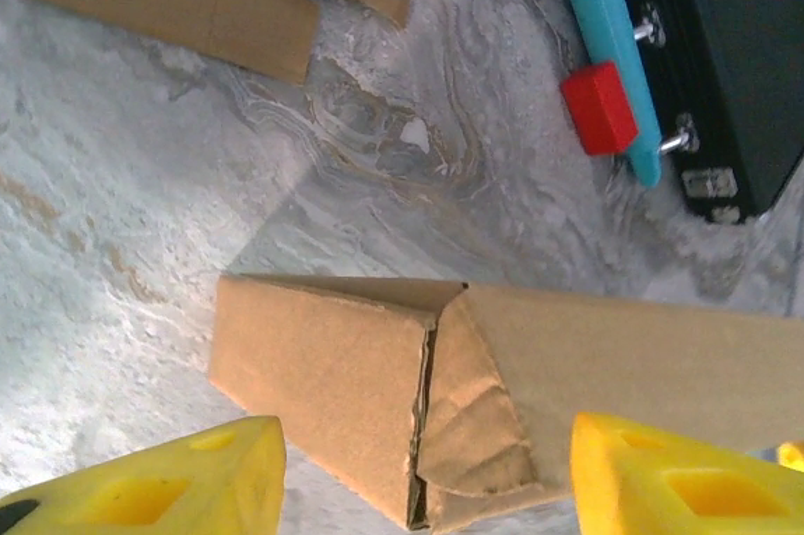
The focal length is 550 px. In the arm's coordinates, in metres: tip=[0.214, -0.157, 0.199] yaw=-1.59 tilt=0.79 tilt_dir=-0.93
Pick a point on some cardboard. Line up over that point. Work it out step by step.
Cardboard: at (435, 396)
Spot straight below the gripper: (160, 317)
Error right in the picture: about 0.024 m
Error up in the picture: about -0.003 m
Picture right, in the arm's axes = (cos(yaw), sin(yaw)) = (cos(-1.59), sin(-1.59)) = (-0.019, -1.000)
Picture up, in the arm's axes = (-sin(yaw), cos(yaw)) = (1.000, -0.019)
Move = error right * picture right + error up * picture up = 0.024 * (-0.019, -1.000) + (-0.003) * (1.000, -0.019) = (-0.003, -0.024) m
New position = tip + move = (0.214, -0.157) + (-0.003, -0.024) = (0.211, -0.181) m
Length of the move = sqrt((-0.003)^2 + (-0.024)^2) = 0.024 m
Lined up already (within 0.02 m)? 0.024 >= 0.02, so no
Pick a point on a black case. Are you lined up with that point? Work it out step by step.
Black case: at (737, 67)
Spot straight below the gripper: (160, 317)
Error right in the picture: about 0.401 m
Error up in the picture: about 0.167 m
Picture right, in the arm's axes = (cos(yaw), sin(yaw)) = (cos(-1.59), sin(-1.59)) = (-0.019, -1.000)
Picture up, in the arm's axes = (-sin(yaw), cos(yaw)) = (1.000, -0.019)
Move = error right * picture right + error up * picture up = 0.401 * (-0.019, -1.000) + 0.167 * (1.000, -0.019) = (0.159, -0.404) m
New position = tip + move = (0.214, -0.157) + (0.159, -0.404) = (0.373, -0.561) m
Length of the move = sqrt(0.159^2 + (-0.404)^2) = 0.434 m
Lined up (within 0.02 m)? 0.434 >= 0.02, so no
